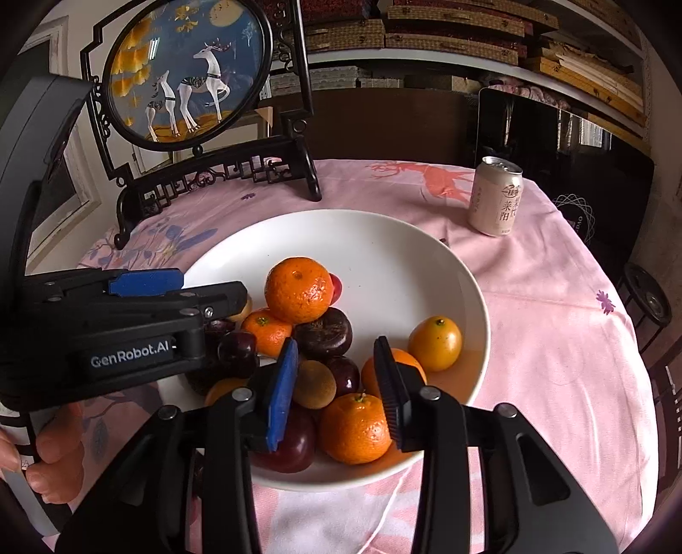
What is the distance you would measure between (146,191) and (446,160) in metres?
0.99

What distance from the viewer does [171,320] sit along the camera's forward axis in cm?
7.3

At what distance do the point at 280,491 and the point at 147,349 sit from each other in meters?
0.12

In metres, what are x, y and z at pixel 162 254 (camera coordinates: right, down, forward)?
(-0.246, -0.034, 0.308)

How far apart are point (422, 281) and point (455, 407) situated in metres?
0.17

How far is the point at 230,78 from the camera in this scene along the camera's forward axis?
0.29 metres

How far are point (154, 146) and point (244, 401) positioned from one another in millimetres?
460

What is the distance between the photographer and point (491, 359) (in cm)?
16.9

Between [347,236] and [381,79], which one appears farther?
[381,79]

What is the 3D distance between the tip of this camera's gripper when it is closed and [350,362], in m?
0.03

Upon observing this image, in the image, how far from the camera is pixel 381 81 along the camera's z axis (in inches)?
32.99

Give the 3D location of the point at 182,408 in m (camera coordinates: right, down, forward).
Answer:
(-0.100, 0.084, 0.132)

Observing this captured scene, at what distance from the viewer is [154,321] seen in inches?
2.68

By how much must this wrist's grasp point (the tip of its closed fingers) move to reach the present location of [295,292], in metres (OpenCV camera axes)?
(-0.027, -0.028, 0.031)

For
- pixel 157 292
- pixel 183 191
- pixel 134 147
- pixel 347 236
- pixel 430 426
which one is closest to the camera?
pixel 430 426

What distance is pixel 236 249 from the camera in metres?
0.25

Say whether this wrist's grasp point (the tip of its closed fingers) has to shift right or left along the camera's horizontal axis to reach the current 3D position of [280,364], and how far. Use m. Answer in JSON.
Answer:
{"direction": "left", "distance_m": 0.024}

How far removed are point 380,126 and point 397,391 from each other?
1.05m

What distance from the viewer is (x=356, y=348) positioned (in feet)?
0.62

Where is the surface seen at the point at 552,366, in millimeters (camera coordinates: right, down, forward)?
(175, 72, 151)

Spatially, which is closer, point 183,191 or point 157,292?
point 157,292

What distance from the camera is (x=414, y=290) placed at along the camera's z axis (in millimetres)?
223

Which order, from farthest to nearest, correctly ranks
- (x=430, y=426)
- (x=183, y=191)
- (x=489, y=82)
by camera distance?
(x=489, y=82)
(x=183, y=191)
(x=430, y=426)

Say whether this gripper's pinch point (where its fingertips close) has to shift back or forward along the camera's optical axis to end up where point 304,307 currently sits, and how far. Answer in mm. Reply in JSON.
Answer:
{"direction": "forward", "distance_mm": 33}

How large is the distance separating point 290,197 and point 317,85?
0.86 metres

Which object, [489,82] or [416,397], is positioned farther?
[489,82]

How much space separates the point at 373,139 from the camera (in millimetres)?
944
